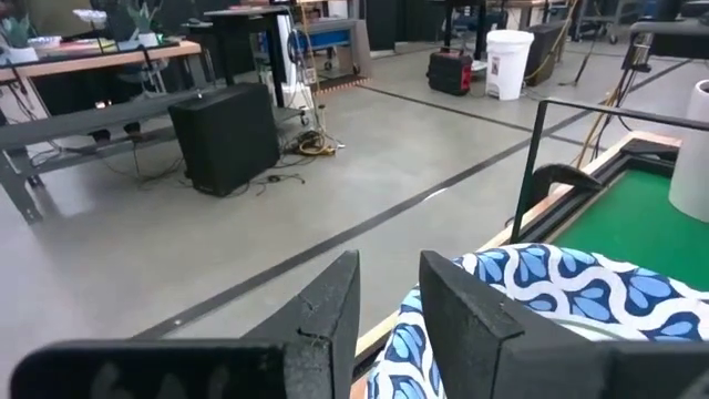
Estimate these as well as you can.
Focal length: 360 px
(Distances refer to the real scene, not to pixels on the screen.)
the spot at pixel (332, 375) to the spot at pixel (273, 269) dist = 1.68 m
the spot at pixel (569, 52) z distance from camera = 4.85 m
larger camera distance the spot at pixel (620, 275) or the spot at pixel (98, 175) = The spot at pixel (98, 175)
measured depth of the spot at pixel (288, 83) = 3.31 m
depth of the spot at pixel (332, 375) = 0.06 m
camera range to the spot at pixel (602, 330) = 0.20 m
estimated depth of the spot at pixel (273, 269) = 1.67 m
